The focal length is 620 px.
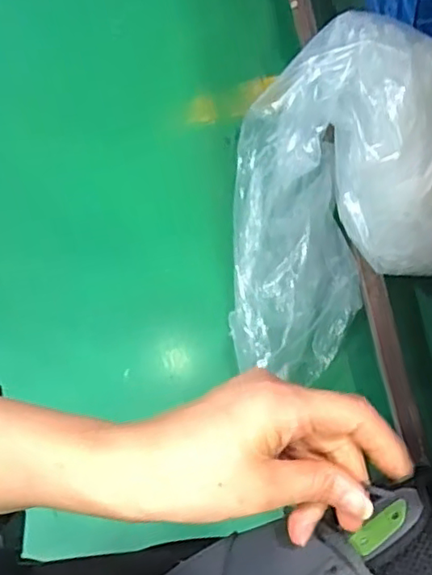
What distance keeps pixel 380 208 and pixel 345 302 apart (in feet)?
0.523

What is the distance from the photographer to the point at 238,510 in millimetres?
257

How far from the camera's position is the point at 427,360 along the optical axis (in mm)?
828

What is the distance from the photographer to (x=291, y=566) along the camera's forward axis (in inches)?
12.01

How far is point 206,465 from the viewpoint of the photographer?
0.256 m

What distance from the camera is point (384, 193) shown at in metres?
0.724

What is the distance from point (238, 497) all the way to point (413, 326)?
63.6 centimetres

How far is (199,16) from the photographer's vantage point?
1721 mm

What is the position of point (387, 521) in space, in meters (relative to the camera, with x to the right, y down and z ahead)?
(0.086, 0.117, 0.286)

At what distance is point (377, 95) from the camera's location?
67.4cm

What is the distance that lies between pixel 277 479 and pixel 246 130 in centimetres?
59.3

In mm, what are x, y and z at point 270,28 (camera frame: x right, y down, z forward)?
(140, -598, 1571)

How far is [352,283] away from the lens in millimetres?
850

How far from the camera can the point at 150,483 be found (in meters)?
0.258

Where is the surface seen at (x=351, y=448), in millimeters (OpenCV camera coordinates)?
(65, 77, 281)

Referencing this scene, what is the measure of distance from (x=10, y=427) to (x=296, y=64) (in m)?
0.588

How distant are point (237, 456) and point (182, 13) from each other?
1681 millimetres
